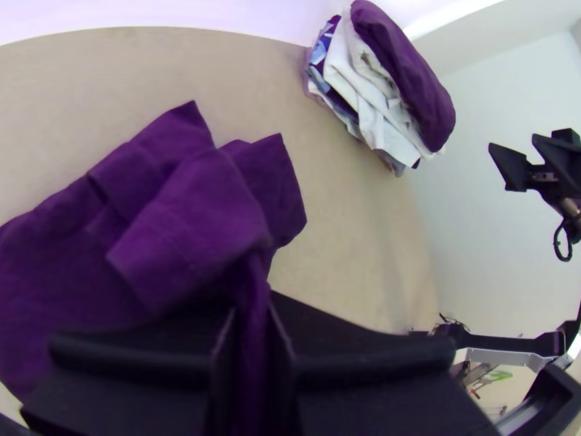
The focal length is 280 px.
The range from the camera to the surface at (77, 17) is 20.7 centimeters.
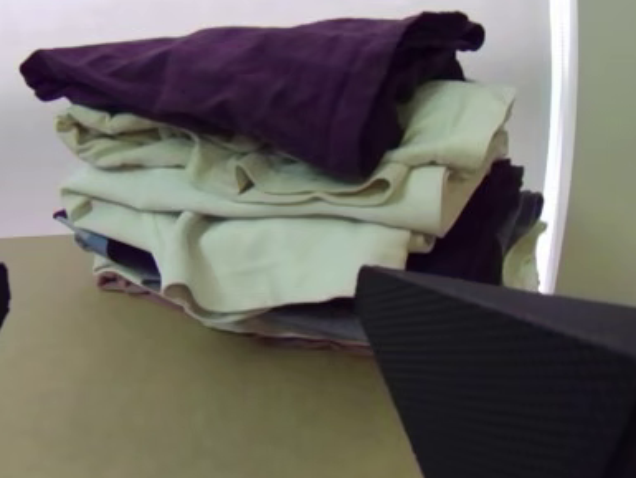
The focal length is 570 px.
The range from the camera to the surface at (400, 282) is 10.0 centimeters.
